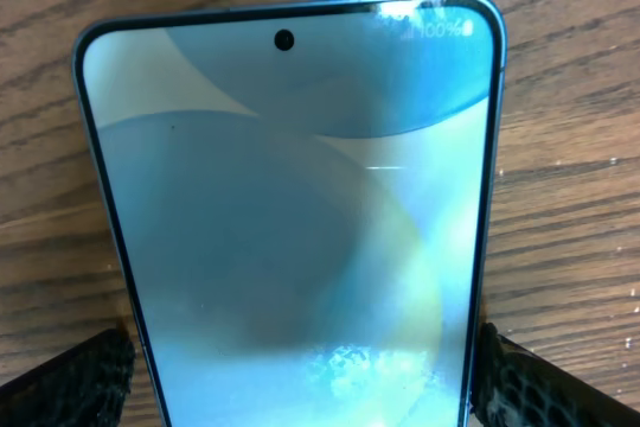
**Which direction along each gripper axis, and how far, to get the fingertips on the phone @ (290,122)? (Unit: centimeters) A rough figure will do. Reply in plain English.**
Move the gripper 0 cm to the left, 6 cm up and 0 cm forward.

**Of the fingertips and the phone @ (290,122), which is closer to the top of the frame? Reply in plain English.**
The phone @ (290,122) is nearer the top of the frame than the fingertips.

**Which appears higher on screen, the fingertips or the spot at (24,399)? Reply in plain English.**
In the 2D image, the fingertips appear higher than the spot at (24,399).

